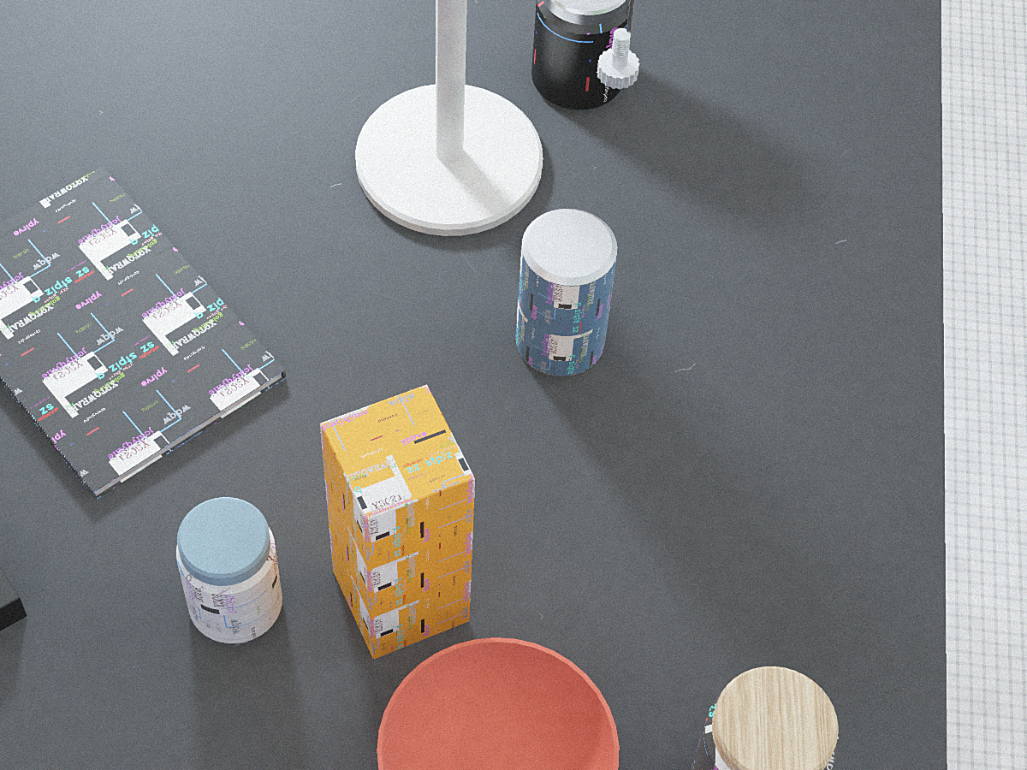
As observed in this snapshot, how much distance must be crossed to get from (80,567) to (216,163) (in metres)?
0.36

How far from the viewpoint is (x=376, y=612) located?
1244 millimetres

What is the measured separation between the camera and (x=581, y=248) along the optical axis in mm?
1340

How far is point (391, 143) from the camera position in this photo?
152.3 cm

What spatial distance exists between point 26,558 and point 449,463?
34.9 centimetres

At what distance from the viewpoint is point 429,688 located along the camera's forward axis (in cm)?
126.0

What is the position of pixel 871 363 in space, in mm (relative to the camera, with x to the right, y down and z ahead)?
(265, -16, 1445)

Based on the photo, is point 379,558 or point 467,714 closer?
point 379,558

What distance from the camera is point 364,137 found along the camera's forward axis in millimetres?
1525

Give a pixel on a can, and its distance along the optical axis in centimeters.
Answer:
(565, 291), 133.4 centimeters

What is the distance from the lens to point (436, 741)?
1265mm

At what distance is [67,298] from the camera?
1436 mm

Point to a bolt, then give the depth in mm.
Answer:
[619, 62], 1350 mm

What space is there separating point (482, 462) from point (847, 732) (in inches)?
12.41

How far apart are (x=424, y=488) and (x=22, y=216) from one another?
0.49 m

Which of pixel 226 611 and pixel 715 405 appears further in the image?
pixel 715 405

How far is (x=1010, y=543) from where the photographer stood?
2433 millimetres

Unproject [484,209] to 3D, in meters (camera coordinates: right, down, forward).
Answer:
(-0.022, -0.134, 1.492)

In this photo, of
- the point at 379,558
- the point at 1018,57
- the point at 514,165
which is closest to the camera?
the point at 379,558
